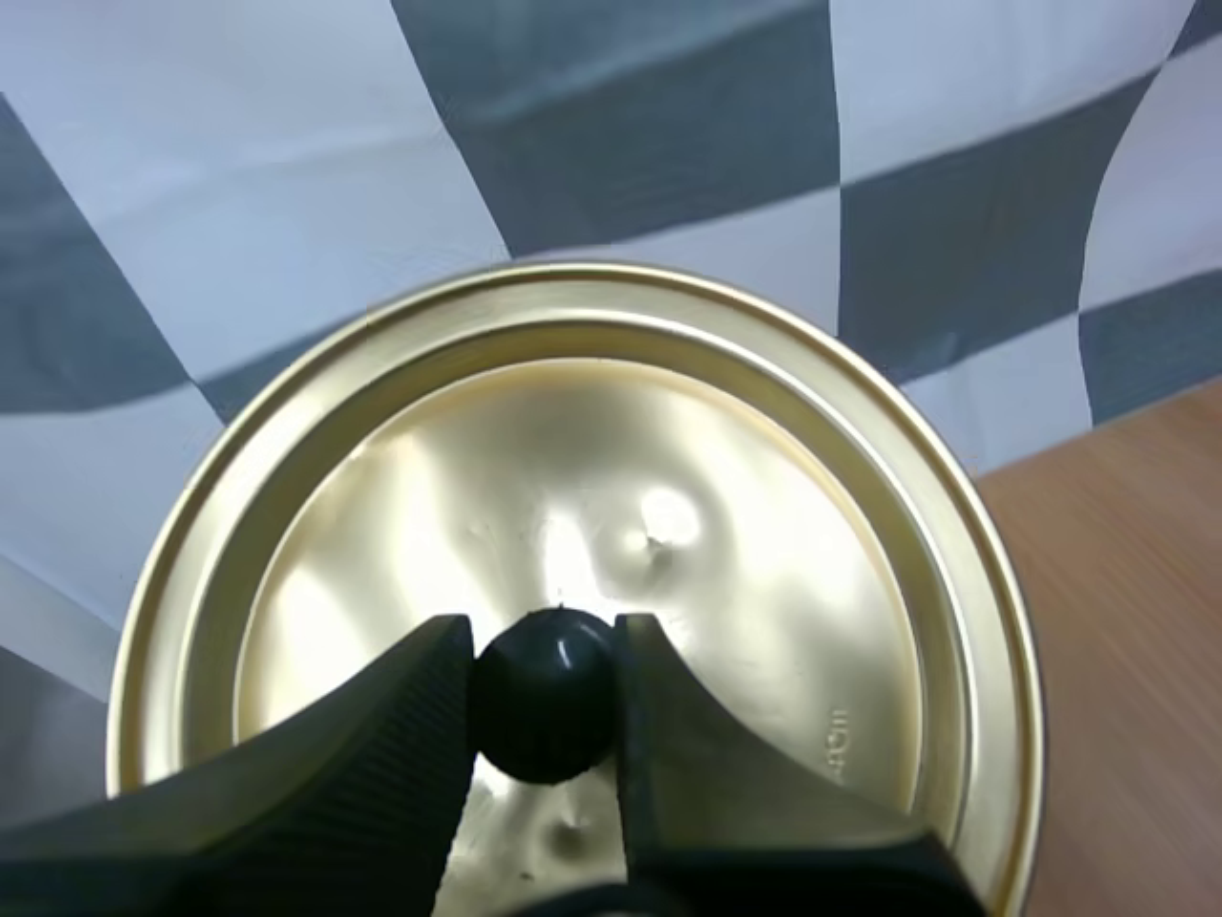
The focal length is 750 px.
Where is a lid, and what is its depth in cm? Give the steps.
Position in the image: (608, 440)
Edges: (180, 503), (1024, 616)
Apparent size = sqrt((1024 - 180)**2 + (616 - 503)**2) = 852 px
Physical size ~ 16.3 cm
Distance = focal length * physical size / apparent size = 750 * 16.3 / 852 = 14.3 cm
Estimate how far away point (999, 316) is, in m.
0.437
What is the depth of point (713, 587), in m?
0.151
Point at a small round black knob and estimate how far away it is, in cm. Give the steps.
Position in the image: (541, 705)
Edges: (541, 610), (541, 782)
Apparent size = 782 - 610 = 172 px
Physical size ~ 2.7 cm
Distance = focal length * physical size / apparent size = 750 * 2.7 / 172 = 11.8 cm
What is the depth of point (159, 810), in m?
0.061
